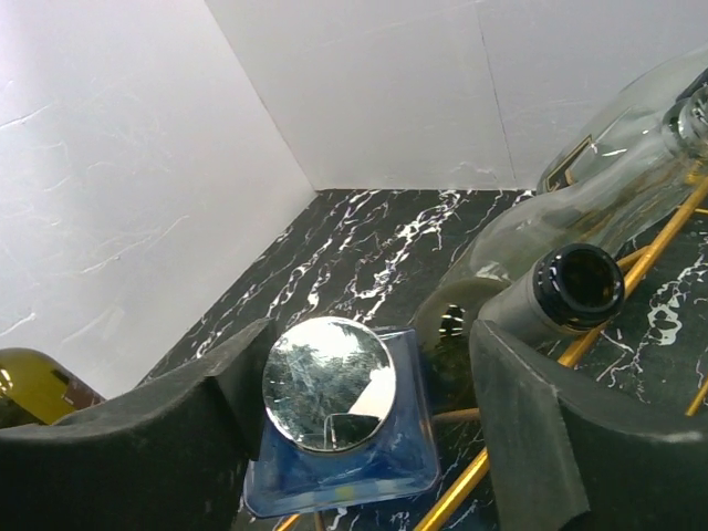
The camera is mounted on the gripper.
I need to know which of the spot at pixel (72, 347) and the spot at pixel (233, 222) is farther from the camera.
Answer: the spot at pixel (233, 222)
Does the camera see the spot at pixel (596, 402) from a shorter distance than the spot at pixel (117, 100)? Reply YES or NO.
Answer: YES
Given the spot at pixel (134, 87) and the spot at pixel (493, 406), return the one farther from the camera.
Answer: the spot at pixel (134, 87)
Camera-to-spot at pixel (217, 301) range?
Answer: approximately 0.720 m
